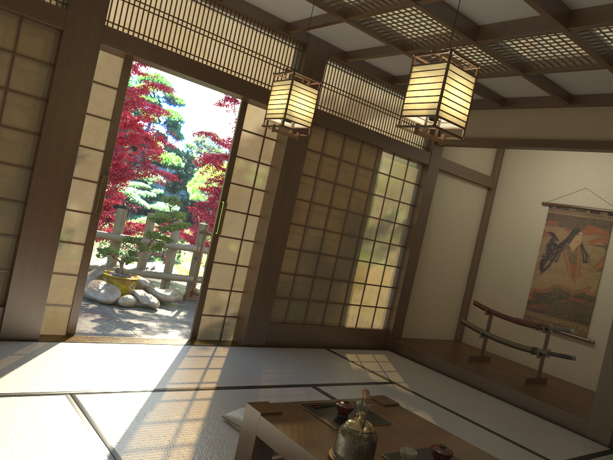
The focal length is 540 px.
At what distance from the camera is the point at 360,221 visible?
595 cm

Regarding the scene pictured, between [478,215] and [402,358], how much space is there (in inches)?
91.9

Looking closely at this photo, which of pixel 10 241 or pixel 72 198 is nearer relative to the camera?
pixel 10 241

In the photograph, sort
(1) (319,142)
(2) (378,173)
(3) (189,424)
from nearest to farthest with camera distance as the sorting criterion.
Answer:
(3) (189,424)
(1) (319,142)
(2) (378,173)

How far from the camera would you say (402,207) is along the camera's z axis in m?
6.32

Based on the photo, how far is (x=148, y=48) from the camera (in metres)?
4.18

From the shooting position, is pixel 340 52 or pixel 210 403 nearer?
pixel 210 403

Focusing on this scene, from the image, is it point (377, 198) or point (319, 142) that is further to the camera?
point (377, 198)

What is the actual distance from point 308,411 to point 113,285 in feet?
13.6

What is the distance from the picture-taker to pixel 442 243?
685 cm

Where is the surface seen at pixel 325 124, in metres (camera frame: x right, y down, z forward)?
(0.19, -1.04, 5.34)

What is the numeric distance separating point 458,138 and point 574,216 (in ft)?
15.0

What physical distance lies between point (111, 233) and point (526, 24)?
528 centimetres

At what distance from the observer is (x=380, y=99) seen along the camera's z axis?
5.86 metres

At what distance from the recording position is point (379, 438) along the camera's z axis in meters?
2.61

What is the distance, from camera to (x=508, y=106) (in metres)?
5.67

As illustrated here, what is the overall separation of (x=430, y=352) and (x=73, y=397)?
4.05m

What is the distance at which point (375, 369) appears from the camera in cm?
532

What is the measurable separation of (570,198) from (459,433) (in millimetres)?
3720

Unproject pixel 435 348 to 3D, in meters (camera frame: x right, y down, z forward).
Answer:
(1.52, 1.40, 6.39)

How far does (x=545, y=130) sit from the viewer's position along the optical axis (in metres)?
5.39

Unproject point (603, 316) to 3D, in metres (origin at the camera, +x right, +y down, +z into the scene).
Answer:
(3.27, 0.96, 5.98)

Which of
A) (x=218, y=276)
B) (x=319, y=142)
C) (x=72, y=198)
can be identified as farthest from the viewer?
(x=319, y=142)
